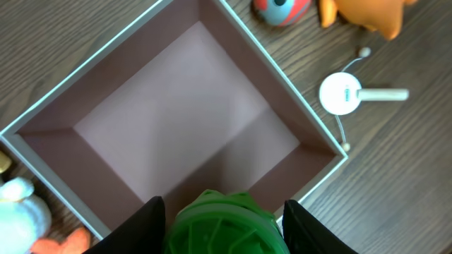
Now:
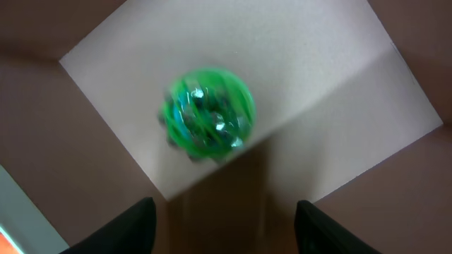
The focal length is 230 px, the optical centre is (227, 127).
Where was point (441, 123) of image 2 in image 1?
[299, 143]
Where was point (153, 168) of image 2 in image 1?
[138, 188]
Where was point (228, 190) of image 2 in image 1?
[187, 195]
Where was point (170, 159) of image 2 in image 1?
[149, 181]
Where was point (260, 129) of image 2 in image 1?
[203, 156]
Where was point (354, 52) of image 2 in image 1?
[249, 109]
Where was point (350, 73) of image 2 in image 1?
[248, 121]
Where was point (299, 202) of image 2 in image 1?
on the gripper
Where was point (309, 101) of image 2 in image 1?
[228, 138]
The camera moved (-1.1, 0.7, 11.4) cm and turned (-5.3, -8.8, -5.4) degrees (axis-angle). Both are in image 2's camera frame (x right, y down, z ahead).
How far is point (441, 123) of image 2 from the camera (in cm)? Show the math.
In image 1: (299, 143)
Lens distortion: small
Corrected for the turn = (299, 143) rotated by (5.3, 8.8, 5.4) degrees = (339, 131)
Disparity in x = 339 − 441 = -102 px
Pixels from centre = 339 − 227 = 112 px
Depth = (focal length × move right − pixels from centre × move ahead) ÷ disparity = (230 × (-1.1) − 112 × 11.4) ÷ (-102) = (-253 − 1276.8) ÷ (-102) = -1529.8 ÷ (-102) = 15.0 cm
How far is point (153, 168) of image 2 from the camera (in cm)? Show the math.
In image 1: (138, 188)
Lens distortion: small
Corrected for the turn = (138, 188) rotated by (5.3, 8.8, 5.4) degrees = (174, 157)
Disparity in x = 174 − 153 = 21 px
Pixels from centre = 174 − 227 = -53 px
Depth = (focal length × move right − pixels from centre × move ahead) ÷ disparity = (230 × (-1.1) − (-53) × 11.4) ÷ 21 = (-253 − (-604.2)) ÷ 21 = 351.2 ÷ 21 = 16.7 cm
